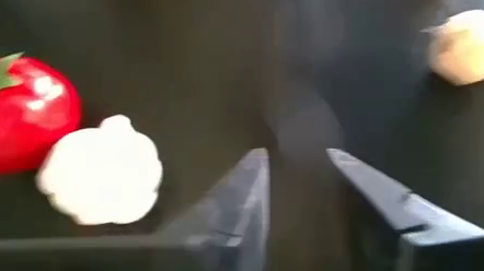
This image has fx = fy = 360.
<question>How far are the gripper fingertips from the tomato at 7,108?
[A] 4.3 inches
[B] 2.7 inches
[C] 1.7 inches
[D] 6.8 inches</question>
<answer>[D]</answer>
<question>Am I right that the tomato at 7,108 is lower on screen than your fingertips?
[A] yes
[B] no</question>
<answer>[B]</answer>
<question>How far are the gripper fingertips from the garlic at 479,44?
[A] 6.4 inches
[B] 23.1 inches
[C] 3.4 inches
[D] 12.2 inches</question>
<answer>[A]</answer>
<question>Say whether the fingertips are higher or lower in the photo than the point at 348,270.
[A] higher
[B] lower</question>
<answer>[A]</answer>
